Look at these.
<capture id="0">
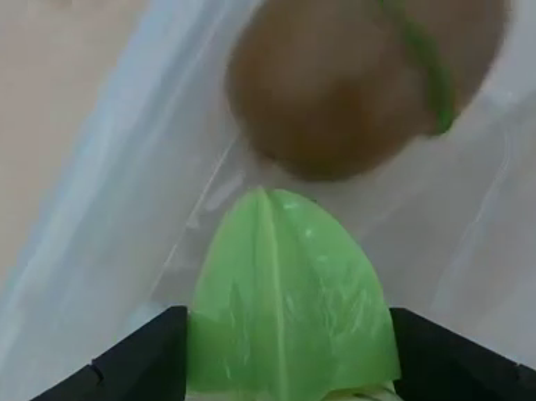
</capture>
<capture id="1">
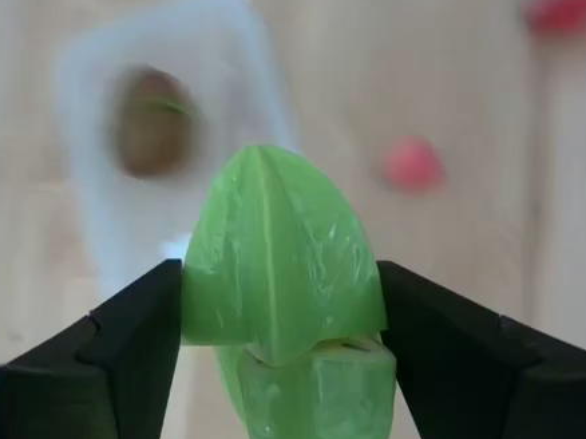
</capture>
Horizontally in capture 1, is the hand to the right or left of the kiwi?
Right

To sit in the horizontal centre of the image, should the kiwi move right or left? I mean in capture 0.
Left

